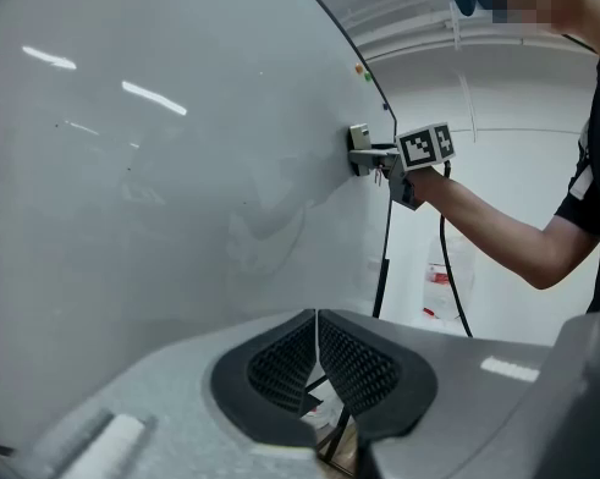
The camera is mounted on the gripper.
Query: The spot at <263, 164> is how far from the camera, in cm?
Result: 23.0
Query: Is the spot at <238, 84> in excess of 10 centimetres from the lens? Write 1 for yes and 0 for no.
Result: 1
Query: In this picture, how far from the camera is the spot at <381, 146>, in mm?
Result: 361
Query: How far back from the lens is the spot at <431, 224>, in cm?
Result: 98.9
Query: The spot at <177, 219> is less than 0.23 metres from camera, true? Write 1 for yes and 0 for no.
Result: 1
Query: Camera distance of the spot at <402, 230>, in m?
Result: 1.112
